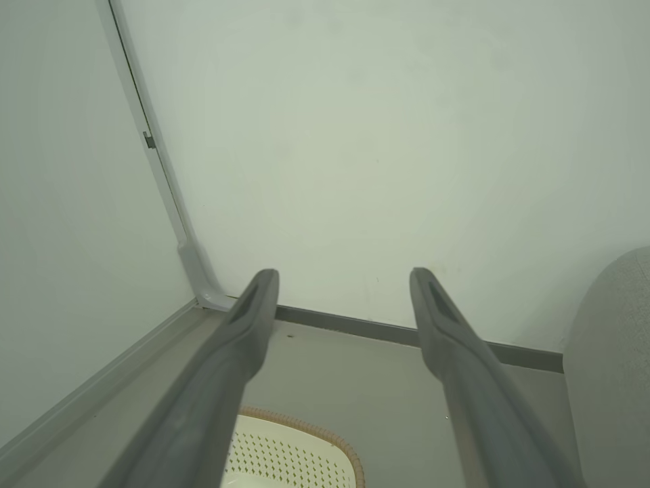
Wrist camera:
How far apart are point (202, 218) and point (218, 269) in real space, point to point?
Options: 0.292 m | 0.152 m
0.152 m
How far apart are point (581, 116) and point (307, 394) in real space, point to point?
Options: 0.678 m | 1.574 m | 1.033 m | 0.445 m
0.678 m
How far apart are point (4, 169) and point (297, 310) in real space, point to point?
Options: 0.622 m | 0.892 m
0.622 m
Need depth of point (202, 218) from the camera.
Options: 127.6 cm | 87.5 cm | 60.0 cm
87.5 cm
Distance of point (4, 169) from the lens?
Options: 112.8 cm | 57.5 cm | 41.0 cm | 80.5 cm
57.5 cm
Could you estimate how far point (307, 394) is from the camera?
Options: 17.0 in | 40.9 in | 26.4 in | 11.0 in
26.4 in
